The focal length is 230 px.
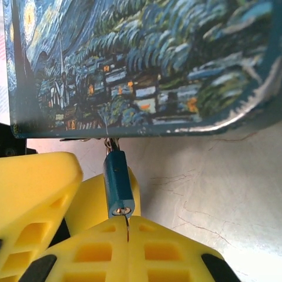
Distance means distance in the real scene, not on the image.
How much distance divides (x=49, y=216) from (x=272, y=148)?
0.317 feet

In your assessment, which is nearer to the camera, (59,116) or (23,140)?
(59,116)

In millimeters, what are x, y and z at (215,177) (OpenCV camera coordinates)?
(39, 19, 125)

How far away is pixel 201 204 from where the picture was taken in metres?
0.132

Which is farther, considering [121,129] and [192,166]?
[192,166]

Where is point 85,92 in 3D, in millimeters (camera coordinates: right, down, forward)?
(-18, -16, 74)

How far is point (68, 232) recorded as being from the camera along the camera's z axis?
0.415 ft

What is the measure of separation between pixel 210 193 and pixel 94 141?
0.125 m

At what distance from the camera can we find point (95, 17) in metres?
0.068

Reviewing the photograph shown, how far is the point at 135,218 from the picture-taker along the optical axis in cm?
8.6

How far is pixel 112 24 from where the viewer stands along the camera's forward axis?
6.1 centimetres

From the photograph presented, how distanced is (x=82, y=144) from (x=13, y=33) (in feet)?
0.413

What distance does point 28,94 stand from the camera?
0.122 m

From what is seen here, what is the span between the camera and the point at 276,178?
104 millimetres

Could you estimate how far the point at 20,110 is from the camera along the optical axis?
13.5cm

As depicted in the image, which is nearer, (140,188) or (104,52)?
(104,52)

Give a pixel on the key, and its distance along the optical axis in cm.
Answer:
(119, 183), 9.6 cm
